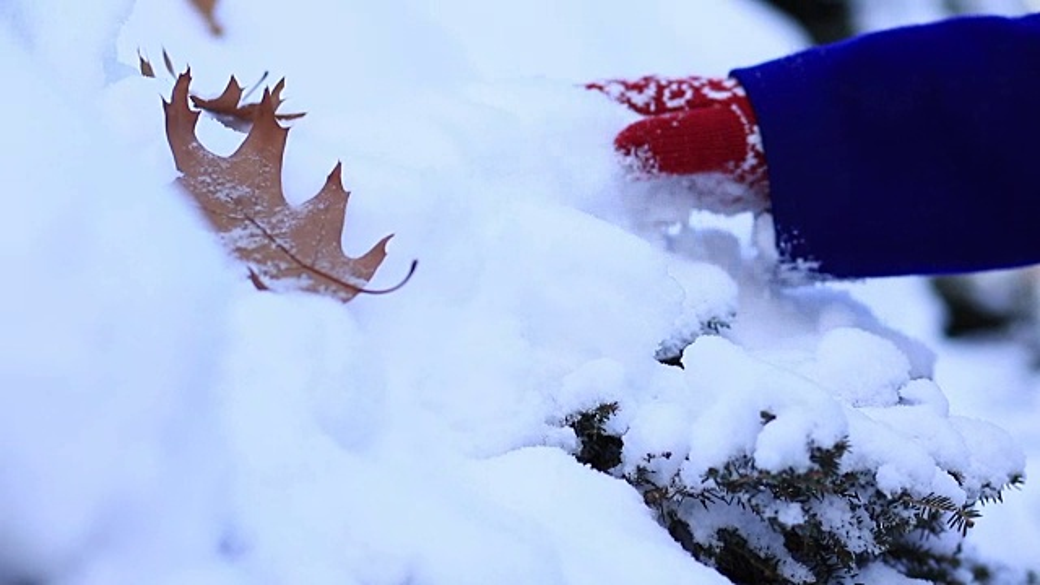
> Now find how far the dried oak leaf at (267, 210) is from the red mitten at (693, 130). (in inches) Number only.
13.0
